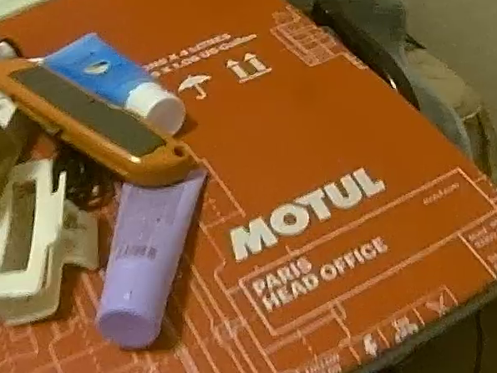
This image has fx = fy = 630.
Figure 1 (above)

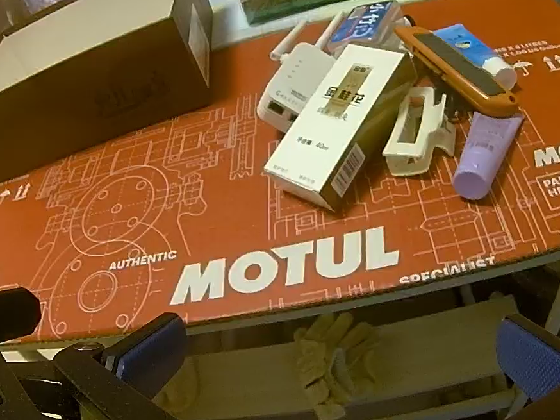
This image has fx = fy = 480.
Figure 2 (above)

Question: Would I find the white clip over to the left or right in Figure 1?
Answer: left

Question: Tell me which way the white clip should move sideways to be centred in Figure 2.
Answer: left

